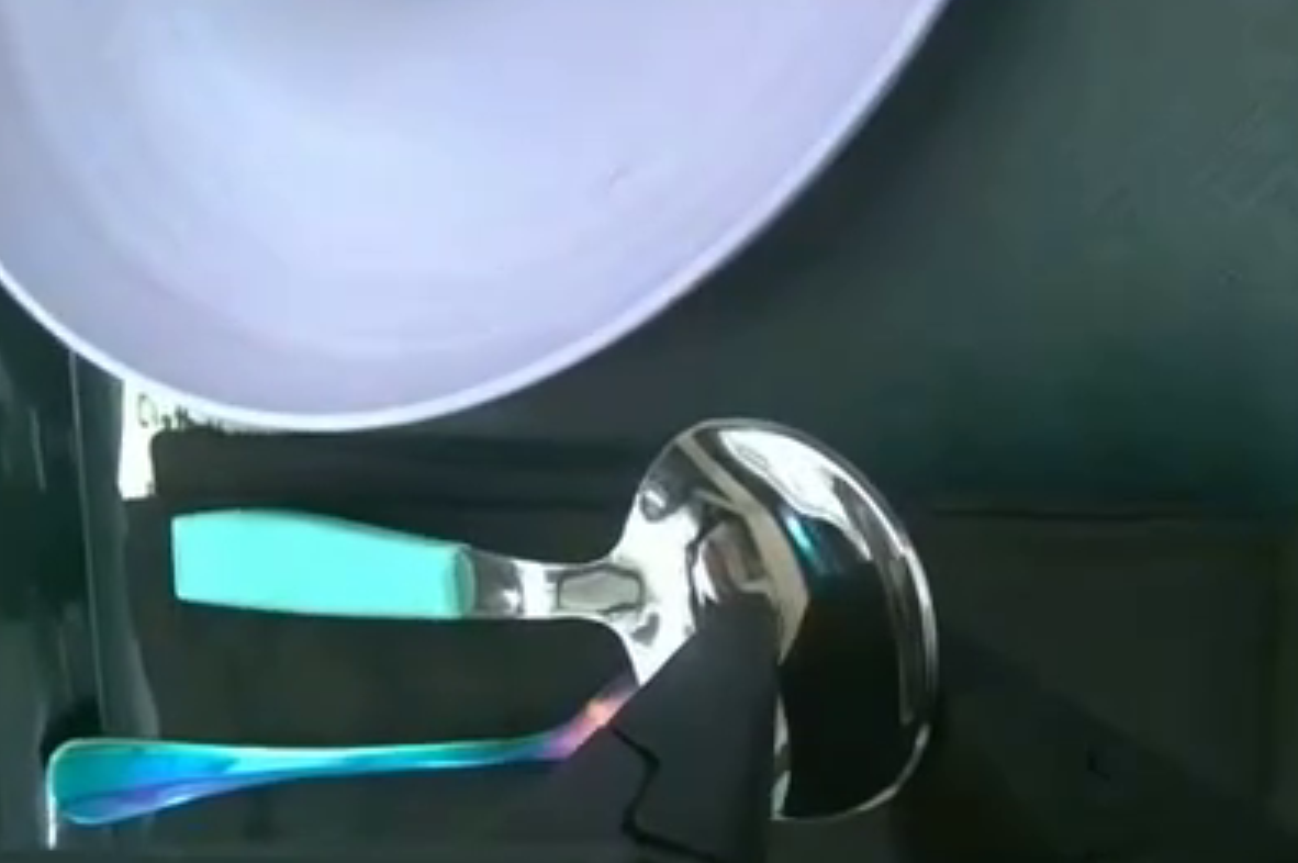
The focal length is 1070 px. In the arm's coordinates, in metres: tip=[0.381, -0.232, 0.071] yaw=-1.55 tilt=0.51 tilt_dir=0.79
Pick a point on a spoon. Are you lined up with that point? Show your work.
Spoon: pixel (762, 528)
Where the gripper would land: (821, 628)
Error right in the picture ≈ -0.006 m
Error up in the picture ≈ 0.010 m
Picture right, in the arm's axes = (cos(yaw), sin(yaw)) = (cos(-1.55), sin(-1.55)) = (0.021, -1.000)
Picture up, in the arm's axes = (-sin(yaw), cos(yaw)) = (1.000, 0.021)
Move = error right · picture right + error up · picture up = -0.006 · (0.021, -1.000) + 0.010 · (1.000, 0.021) = (0.010, 0.006) m
Target = tip + move = (0.381, -0.232) + (0.010, 0.006) = (0.391, -0.226) m
Length of the move = √(0.010² + 0.006²) = 0.012 m
Lined up (within 0.02 m)? 0.012 < 0.02, so yes
